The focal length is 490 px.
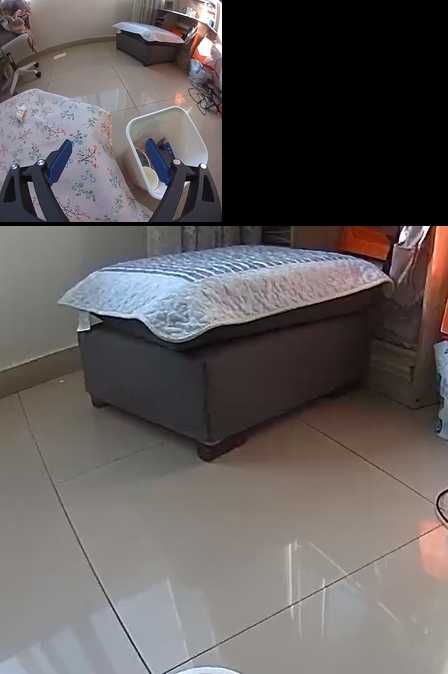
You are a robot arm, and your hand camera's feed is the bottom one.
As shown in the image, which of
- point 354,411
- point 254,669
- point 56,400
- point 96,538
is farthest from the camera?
point 56,400

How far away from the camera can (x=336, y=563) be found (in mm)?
739

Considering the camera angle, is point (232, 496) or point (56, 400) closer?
point (232, 496)

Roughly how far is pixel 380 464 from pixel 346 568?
329 millimetres

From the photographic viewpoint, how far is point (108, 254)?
63.84 inches

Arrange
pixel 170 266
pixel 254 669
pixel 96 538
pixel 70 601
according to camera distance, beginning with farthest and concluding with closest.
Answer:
pixel 170 266 > pixel 96 538 > pixel 70 601 > pixel 254 669

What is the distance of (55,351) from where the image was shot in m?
1.681

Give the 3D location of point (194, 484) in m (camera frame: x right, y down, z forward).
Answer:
(-0.058, 0.067, 0.975)

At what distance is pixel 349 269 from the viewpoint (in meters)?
1.069

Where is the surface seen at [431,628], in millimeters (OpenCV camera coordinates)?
(282, 242, 602)

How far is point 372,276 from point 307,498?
0.573 m

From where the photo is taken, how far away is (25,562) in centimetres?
83.3

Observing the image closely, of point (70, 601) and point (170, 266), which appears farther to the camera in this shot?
point (170, 266)

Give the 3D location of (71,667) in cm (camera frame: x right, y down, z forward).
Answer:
(-22.7, 28.2, 62.3)

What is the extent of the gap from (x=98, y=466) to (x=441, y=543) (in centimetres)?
73.4

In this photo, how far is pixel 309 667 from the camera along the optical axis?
1.894 feet

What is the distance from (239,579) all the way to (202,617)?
90 mm

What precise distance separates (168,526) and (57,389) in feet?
2.992

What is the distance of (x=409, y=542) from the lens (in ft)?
2.502

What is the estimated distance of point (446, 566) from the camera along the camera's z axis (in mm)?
705

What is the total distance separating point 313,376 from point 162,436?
14.80 inches

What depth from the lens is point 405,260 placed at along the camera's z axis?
41.60 inches

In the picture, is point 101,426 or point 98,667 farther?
point 101,426
